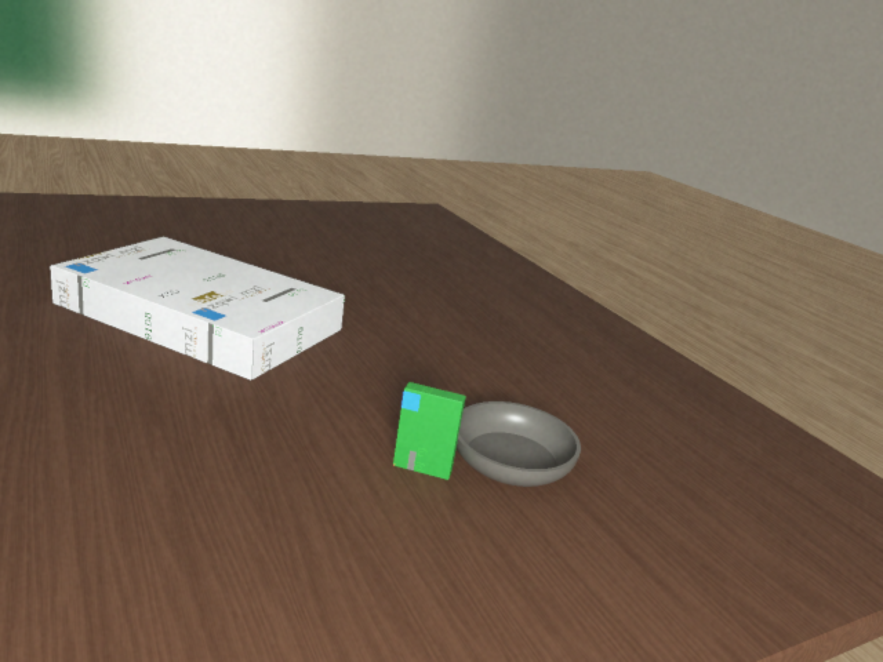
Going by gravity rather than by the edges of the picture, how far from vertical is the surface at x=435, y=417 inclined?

0 degrees

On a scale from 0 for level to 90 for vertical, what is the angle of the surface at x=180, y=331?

90 degrees

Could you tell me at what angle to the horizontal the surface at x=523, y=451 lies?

0 degrees

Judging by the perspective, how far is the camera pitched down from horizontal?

23 degrees

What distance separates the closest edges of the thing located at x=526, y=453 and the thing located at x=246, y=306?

19.1cm

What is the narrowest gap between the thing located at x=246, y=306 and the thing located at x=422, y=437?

16.8cm

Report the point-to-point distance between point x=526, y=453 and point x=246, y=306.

30.6cm

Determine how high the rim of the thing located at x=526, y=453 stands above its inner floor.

2.2cm

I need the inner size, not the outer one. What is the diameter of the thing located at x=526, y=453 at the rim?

9.9cm

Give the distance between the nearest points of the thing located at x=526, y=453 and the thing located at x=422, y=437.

0.6cm

